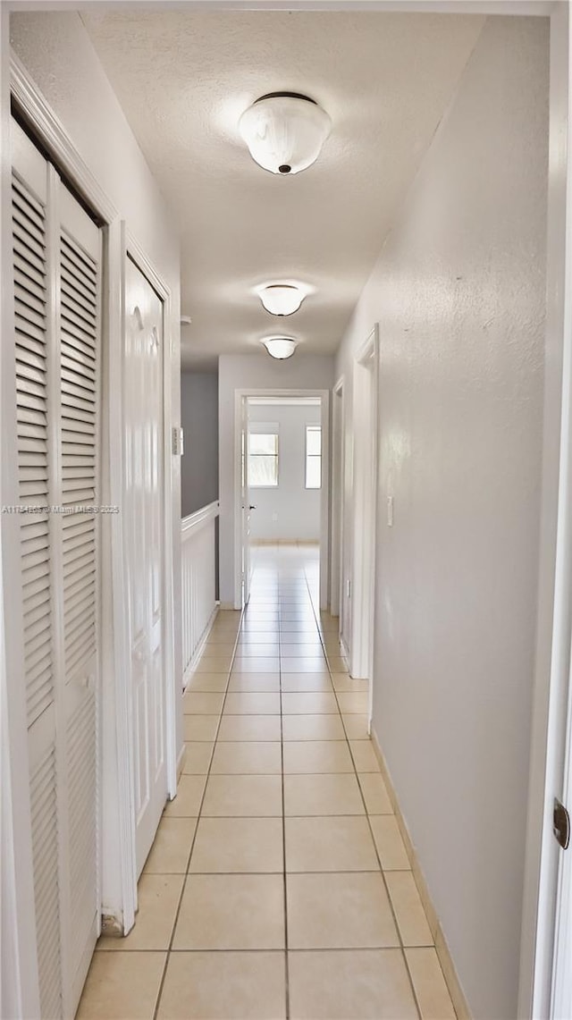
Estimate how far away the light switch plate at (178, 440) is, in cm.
267.0
